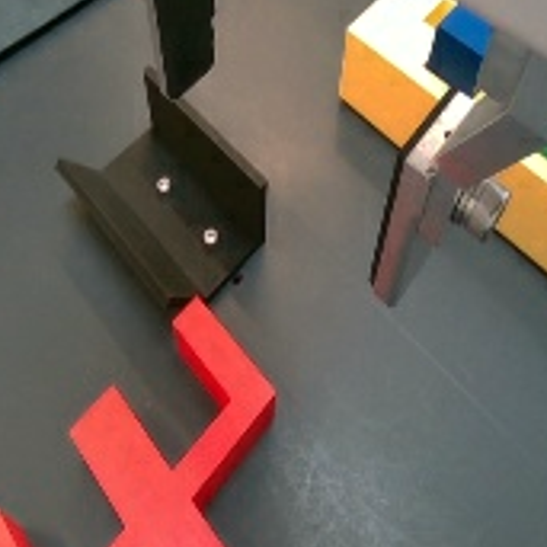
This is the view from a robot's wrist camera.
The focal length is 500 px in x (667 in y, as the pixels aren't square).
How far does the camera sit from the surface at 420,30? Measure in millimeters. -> 377
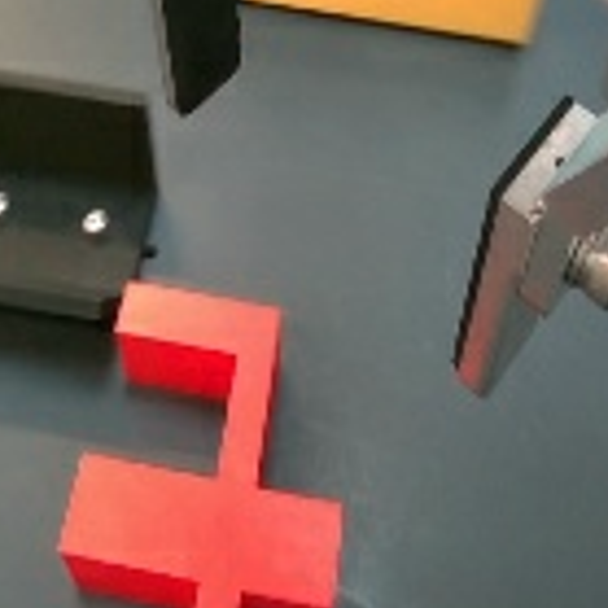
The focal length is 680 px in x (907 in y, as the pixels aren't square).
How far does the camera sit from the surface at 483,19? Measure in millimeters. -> 411
